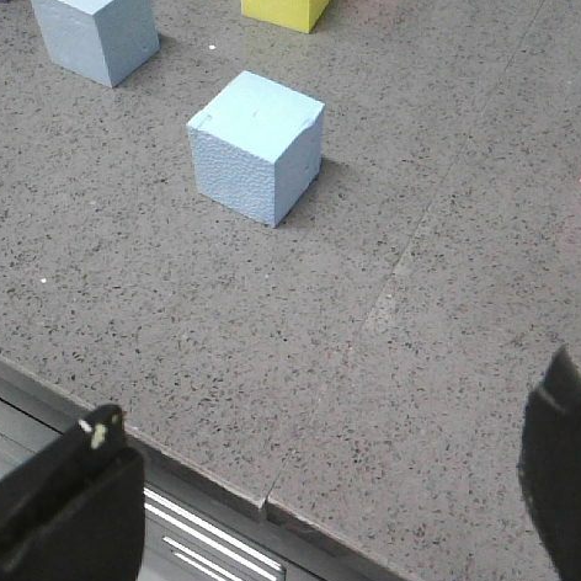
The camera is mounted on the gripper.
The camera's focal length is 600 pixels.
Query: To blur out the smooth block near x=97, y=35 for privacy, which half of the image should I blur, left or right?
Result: left
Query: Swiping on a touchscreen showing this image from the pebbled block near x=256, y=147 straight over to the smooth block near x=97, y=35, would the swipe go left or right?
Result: left
